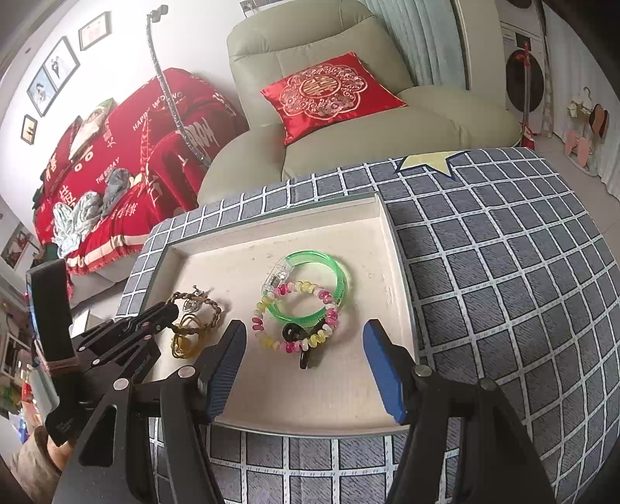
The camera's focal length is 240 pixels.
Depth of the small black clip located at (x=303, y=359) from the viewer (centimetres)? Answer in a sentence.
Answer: Along the camera's viewing axis, the small black clip located at (x=303, y=359) is 17.8cm out.
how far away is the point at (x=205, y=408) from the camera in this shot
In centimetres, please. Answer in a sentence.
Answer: The range from the camera to the point at (x=205, y=408) is 6.2cm.
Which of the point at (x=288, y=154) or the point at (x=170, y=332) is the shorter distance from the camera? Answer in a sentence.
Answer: Between the point at (x=288, y=154) and the point at (x=170, y=332), the one that comes first in depth is the point at (x=170, y=332).
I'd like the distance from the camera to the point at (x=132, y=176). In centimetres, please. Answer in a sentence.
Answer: The depth of the point at (x=132, y=176) is 113.9cm.
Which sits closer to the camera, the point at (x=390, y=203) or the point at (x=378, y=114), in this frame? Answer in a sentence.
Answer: Of the point at (x=390, y=203) and the point at (x=378, y=114), the lower depth value goes to the point at (x=390, y=203).
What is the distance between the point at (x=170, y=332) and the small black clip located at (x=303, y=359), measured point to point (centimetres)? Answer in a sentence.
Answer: The real-world distance between the point at (x=170, y=332) and the small black clip located at (x=303, y=359) is approximately 17.7cm.
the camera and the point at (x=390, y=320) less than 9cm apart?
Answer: no
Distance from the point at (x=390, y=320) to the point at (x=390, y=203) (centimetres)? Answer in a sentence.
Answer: A straight line from the point at (x=390, y=203) to the point at (x=390, y=320) would be 14.1cm long.
